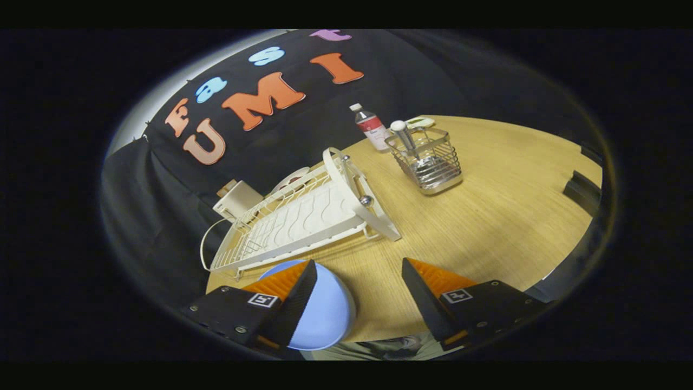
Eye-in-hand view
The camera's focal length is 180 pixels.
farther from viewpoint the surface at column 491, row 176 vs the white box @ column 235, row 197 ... the white box @ column 235, row 197
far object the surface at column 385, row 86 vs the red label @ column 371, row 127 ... the surface at column 385, row 86
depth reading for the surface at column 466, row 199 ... 22.9 cm
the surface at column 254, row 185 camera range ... 84.3 cm
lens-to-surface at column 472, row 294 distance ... 6.8 cm
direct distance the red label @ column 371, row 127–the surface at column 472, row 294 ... 46.1 cm
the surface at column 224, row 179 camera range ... 79.3 cm
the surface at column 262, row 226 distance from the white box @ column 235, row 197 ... 22.9 cm
